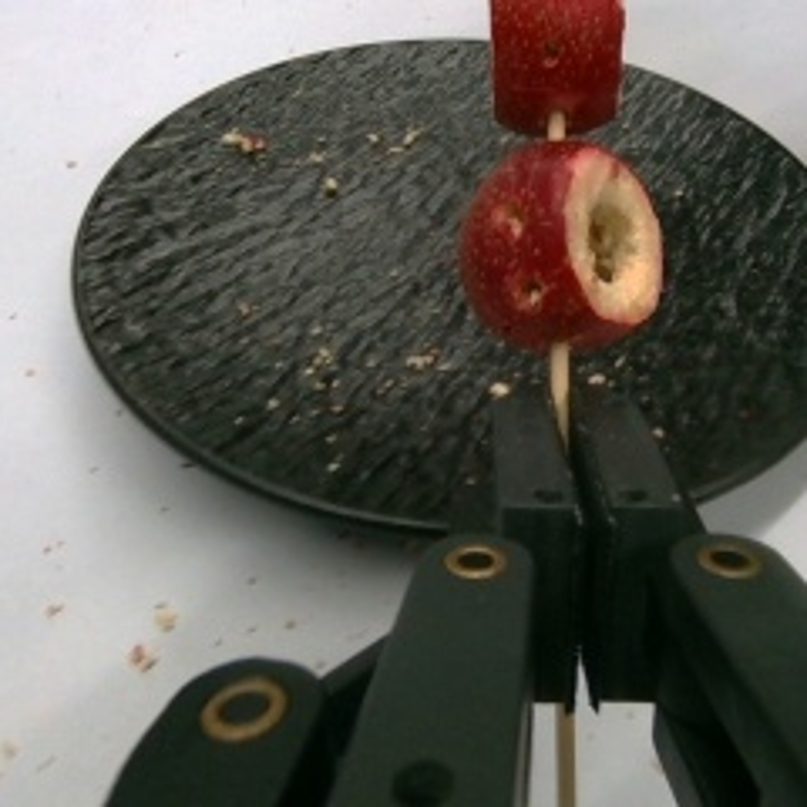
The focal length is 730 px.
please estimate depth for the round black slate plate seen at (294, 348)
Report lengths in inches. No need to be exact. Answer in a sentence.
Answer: Seen from the camera, the round black slate plate seen at (294, 348) lies at a depth of 7 inches.
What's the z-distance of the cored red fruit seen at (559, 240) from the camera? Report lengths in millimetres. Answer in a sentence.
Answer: The camera is separated from the cored red fruit seen at (559, 240) by 80 millimetres.
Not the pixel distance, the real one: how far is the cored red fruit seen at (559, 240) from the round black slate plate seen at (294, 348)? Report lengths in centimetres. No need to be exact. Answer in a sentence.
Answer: The actual distance between the cored red fruit seen at (559, 240) and the round black slate plate seen at (294, 348) is close to 11 centimetres.
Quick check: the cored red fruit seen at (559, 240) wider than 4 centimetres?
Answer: no
